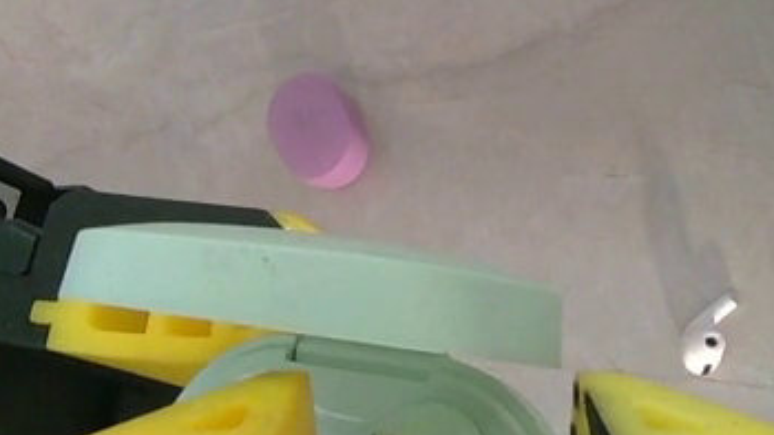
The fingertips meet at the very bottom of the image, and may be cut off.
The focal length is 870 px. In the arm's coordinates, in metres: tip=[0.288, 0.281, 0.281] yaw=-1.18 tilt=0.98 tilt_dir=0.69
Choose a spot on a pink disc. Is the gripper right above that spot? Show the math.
Pink disc: at (319, 131)
Spot straight below the gripper: (484, 426)
Error right in the image ≈ -0.165 m
Error up in the image ≈ 0.157 m
Image right, in the arm's axes = (cos(yaw), sin(yaw)) = (cos(-1.18), sin(-1.18)) = (0.381, -0.925)
Image up, in the arm's axes = (-sin(yaw), cos(yaw)) = (0.925, 0.381)
Move = error right × image right + error up × image up = -0.165 × (0.381, -0.925) + 0.157 × (0.925, 0.381) = (0.082, 0.212) m
New position = tip + move = (0.288, 0.281) + (0.082, 0.212) = (0.370, 0.493) m
Length of the move = √(0.082² + 0.212²) = 0.227 m
Lined up (within 0.02 m)? 0.227 ≥ 0.02, so no
